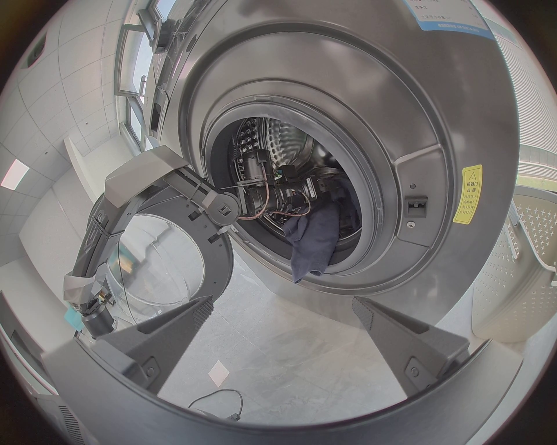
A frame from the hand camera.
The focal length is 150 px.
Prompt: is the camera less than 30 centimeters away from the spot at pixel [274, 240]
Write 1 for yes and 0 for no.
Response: 0

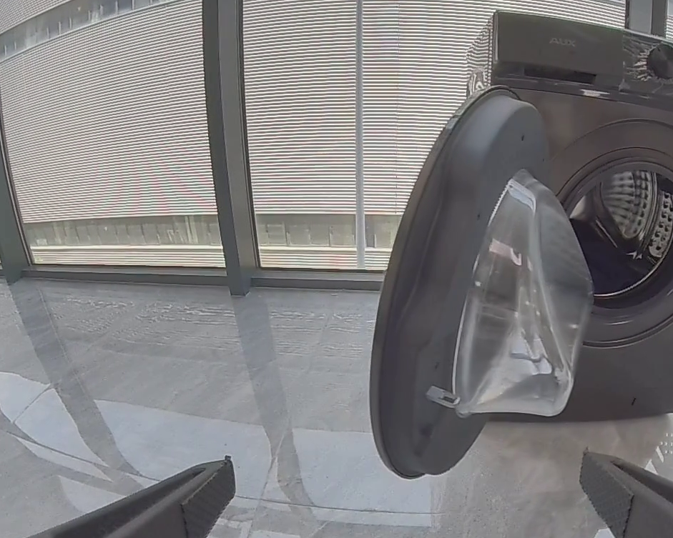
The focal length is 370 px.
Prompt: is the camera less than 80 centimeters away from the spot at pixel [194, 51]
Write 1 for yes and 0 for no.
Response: 0

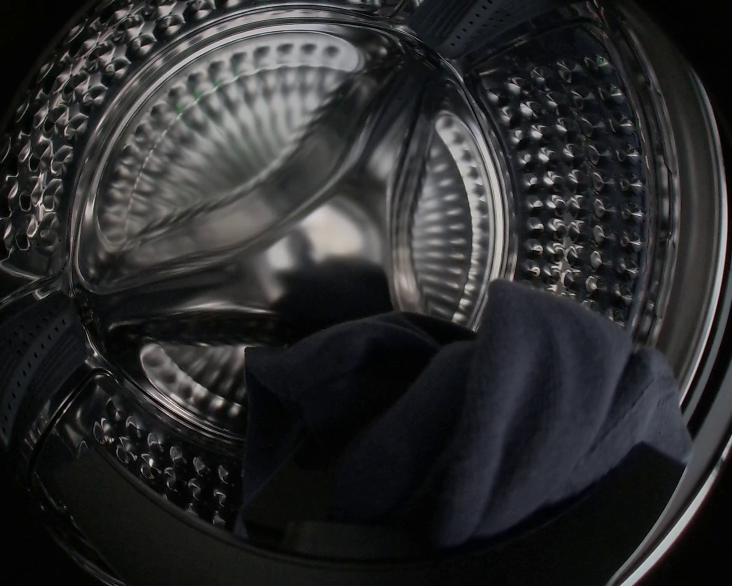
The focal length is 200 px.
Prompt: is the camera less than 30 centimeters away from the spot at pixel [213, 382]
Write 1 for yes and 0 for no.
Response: 1

